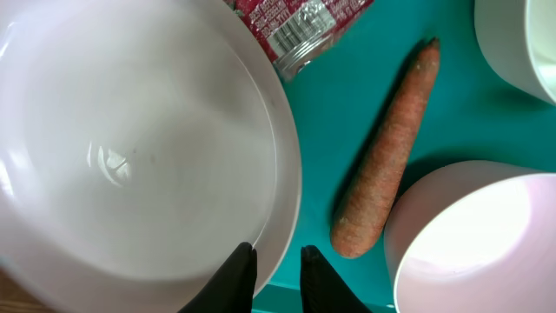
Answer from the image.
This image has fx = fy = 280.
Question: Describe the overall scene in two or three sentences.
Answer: A large white plate fills the left side of a teal surface, with a carrot lying to its right. A red packet with a barcode is at the top, and two pale, round, open items are partly visible along the right edge. Two dark gripper fingers reach in from the bottom.

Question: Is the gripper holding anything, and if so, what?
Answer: No, it isn't holding anything.

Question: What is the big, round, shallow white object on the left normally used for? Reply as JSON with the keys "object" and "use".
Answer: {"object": "plate", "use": "serving or holding food"}

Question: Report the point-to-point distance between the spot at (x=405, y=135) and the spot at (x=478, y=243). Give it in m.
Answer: 0.113

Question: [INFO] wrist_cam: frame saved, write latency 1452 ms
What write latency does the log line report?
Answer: 1452 ms

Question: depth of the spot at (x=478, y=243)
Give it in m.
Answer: 0.195

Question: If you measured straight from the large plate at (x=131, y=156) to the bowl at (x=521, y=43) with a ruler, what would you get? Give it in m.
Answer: 0.194

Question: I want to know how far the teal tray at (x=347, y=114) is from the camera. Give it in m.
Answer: 0.162

